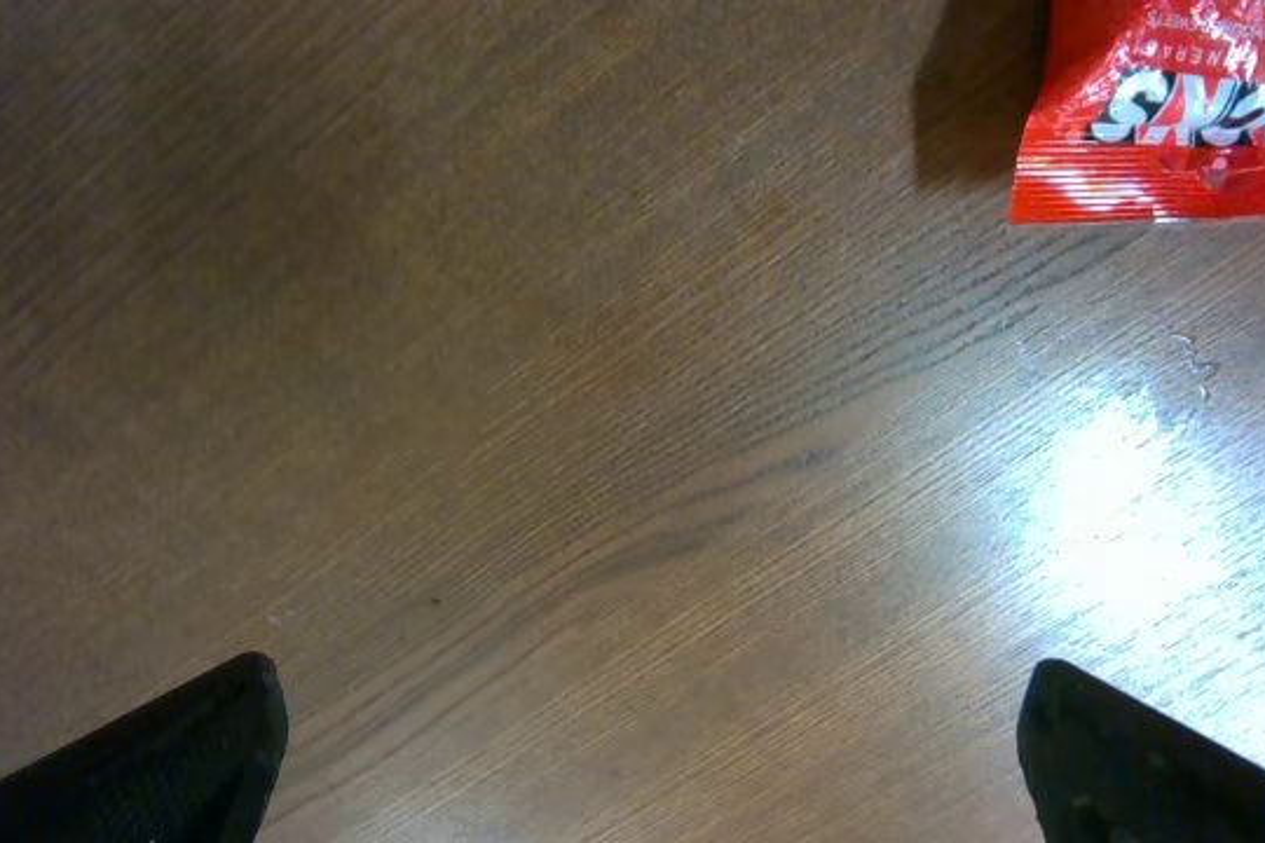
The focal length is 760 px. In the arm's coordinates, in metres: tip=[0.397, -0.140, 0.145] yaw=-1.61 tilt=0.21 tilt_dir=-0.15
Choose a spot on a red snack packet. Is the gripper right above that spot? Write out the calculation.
Red snack packet: at (1214, 101)
Where the gripper would land: (640, 425)
Gap right in the image ~ 0.149 m
Gap up in the image ~ 0.094 m
Image right, in the arm's axes = (cos(yaw), sin(yaw)) = (cos(-1.61), sin(-1.61)) = (-0.039, -0.999)
Image up, in the arm's axes = (-sin(yaw), cos(yaw)) = (0.999, -0.039)
Move = gap right * image right + gap up * image up = 0.149 * (-0.039, -0.999) + 0.094 * (0.999, -0.039) = (0.088, -0.153) m
Goal = tip + move = (0.397, -0.140) + (0.088, -0.153) = (0.485, -0.293) m
Length of the move = sqrt(0.088**2 + (-0.153)**2) = 0.177 m
Lined up (within 0.02 m)? 0.177 >= 0.02, so no
